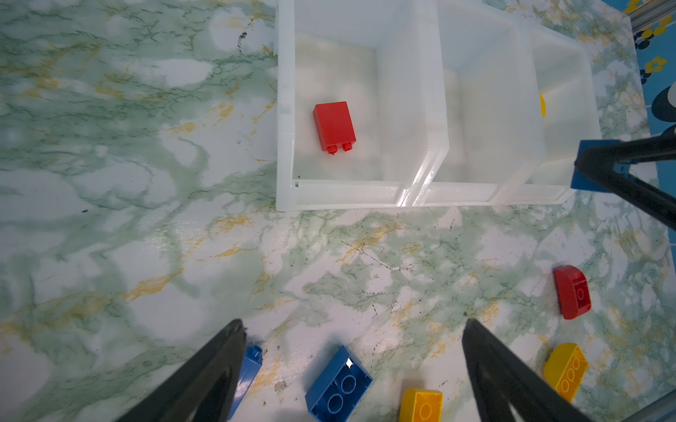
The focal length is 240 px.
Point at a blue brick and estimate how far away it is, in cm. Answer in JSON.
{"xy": [336, 391], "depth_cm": 19.6}
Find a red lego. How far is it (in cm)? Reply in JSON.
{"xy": [332, 119], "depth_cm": 22.3}
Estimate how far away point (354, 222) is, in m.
0.24
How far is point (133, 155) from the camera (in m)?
0.18
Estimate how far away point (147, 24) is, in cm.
19.4
